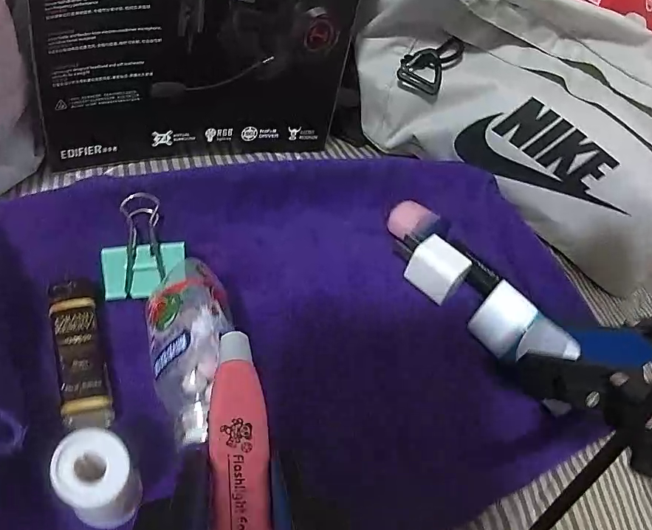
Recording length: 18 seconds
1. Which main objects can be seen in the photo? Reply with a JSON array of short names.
["black box", "Nike bag", "purple cloth", "binder clip", "clear bottle", "pink tube-shaped item", "small dark bottle", "white roll", "pink-tipped item", "white cylindrical pieces"]
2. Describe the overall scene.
Assorted small items lie on a purple cloth spread over a striped surface. A black box and a pale bag with a large logo sit behind them, and dark gripper parts show at the edges of the view.
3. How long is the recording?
18 seconds
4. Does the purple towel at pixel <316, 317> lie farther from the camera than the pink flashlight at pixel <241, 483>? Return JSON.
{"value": true}
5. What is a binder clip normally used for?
It is used to hold sheets of paper together.
